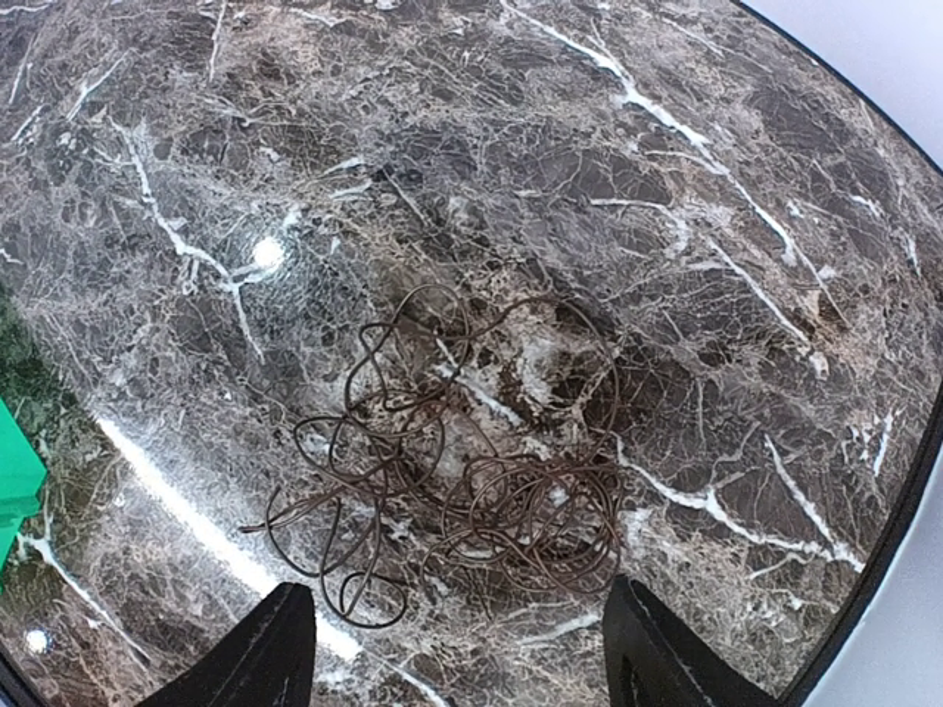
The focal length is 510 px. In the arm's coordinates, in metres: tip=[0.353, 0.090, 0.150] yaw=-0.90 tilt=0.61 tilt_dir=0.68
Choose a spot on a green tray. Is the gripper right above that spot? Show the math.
Green tray: at (24, 457)
Where the gripper would land: (464, 512)
Error right in the image ≈ -0.271 m
Error up in the image ≈ 0.014 m
Image right, in the arm's axes = (cos(yaw), sin(yaw)) = (cos(-0.90), sin(-0.90)) = (0.622, -0.783)
Image up, in the arm's axes = (-sin(yaw), cos(yaw)) = (0.783, 0.622)
Move = error right * image right + error up * image up = -0.271 * (0.622, -0.783) + 0.014 * (0.783, 0.622) = (-0.158, 0.221) m
Goal = tip + move = (0.353, 0.090) + (-0.158, 0.221) = (0.195, 0.311) m
Distance to move = sqrt((-0.158)^2 + 0.221^2) = 0.272 m
Lined up (within 0.02 m)? 0.272 >= 0.02, so no
